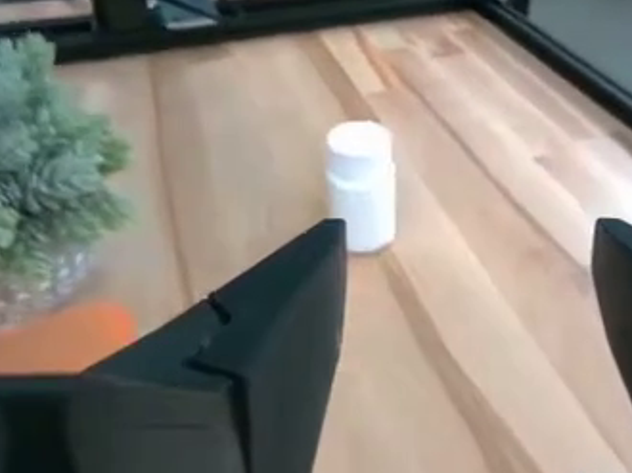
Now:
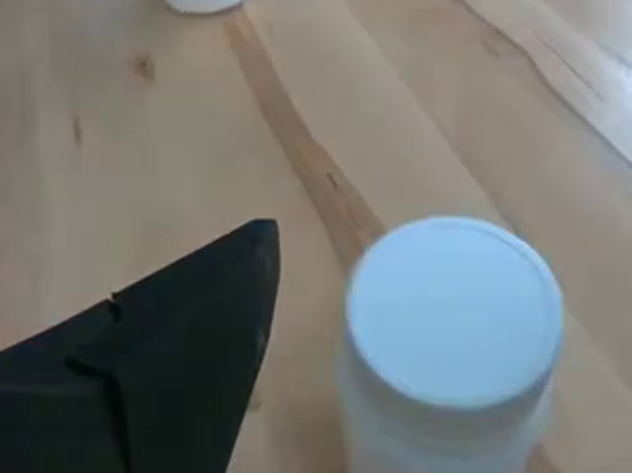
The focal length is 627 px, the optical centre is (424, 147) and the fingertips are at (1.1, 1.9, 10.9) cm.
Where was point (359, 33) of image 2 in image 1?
[480, 272]
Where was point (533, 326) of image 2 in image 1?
out of view
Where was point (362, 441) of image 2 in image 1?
out of view
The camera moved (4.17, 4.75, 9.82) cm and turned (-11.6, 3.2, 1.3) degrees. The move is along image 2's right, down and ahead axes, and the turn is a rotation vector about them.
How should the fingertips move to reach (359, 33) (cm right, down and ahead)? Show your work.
Match in image 1: (480, 272)
Lens distortion: small
With the camera's turn undone = (480, 272) rotated by (11.6, -3.2, -1.3) degrees = (445, 142)
Disparity in y = 142 - 33 = 109 px
Pixels from centre = 142 - 147 = -5 px
Depth = (focal length * move down - pixels from centre * move ahead) / disparity = (627 * 4.75 - (-5) * 9.82) / 109 = (2978.25 - (-49.1)) / 109 = 3027.35 / 109 = 27.8 cm
Right of the camera = (x - centre x) * depth / focal length = (359 - 424) * 27.8 / 627 = -2.9 cm
Down from the camera = (y - centre y) * depth / focal length = (33 - 147) * 27.8 / 627 = -5.1 cm
Offset = (right, down, depth) - fingertips = (-2.9, -5.1, 27.8) - (1.1, 1.9, 10.9) = (-4.0, -7.0, 16.9) cm
Between the fingers? no
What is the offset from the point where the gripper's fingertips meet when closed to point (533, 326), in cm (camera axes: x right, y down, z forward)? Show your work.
Match in image 1: out of view, so can't triangulate
Estimated depth ≈ 9.9 cm
Right of the camera = (x - centre x) * depth / focal length = (533 - 424) * 9.9 / 627 = 1.7 cm
Down from the camera = (y - centre y) * depth / focal length = (326 - 147) * 9.9 / 627 = 2.8 cm
Offset = (right, down, depth) - fingertips = (1.7, 2.8, 9.9) - (1.1, 1.9, 10.9) = (0.6, 0.9, -1.0) cm
Between the fingers? yes
